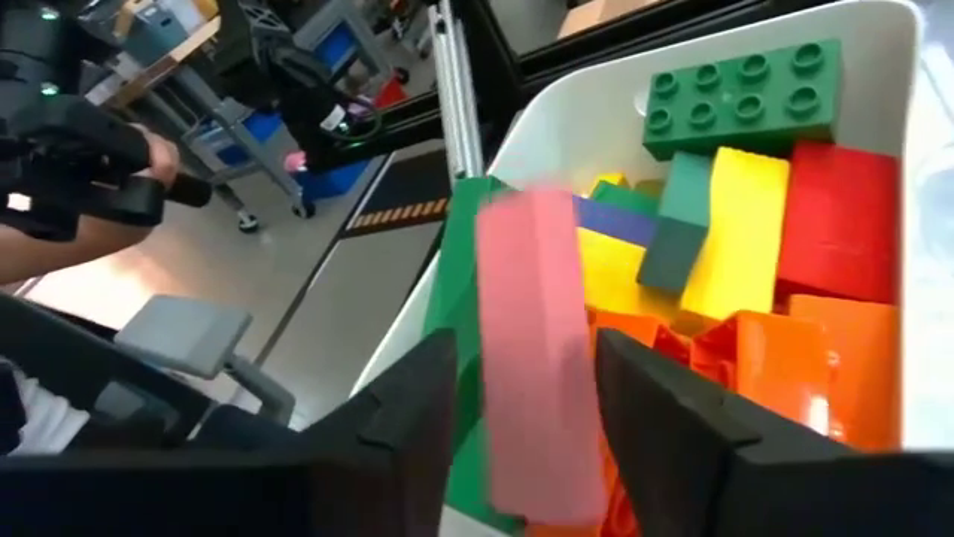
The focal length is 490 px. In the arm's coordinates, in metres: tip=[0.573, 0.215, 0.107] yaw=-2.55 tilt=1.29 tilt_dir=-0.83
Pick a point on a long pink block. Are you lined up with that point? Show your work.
Long pink block: pixel (537, 343)
Where the gripper would land if it went straight down: (523, 355)
Error right in the image ≈ 0.005 m
Error up in the image ≈ 0.002 m
Image right, in the arm's axes = (cos(yaw), sin(yaw)) = (cos(-2.55), sin(-2.55)) = (-0.830, -0.558)
Image up, in the arm's axes = (-sin(yaw), cos(yaw)) = (0.558, -0.830)
Move = error right × image right + error up × image up = 0.005 × (-0.830, -0.558) + 0.002 × (0.558, -0.830) = (-0.003, -0.004) m
Target = tip + move = (0.573, 0.215) + (-0.003, -0.004) = (0.570, 0.211) m
Length of the move = √((-0.003)² + (-0.004)²) = 0.005 m
Lined up (within 0.02 m)? 0.005 < 0.02, so yes
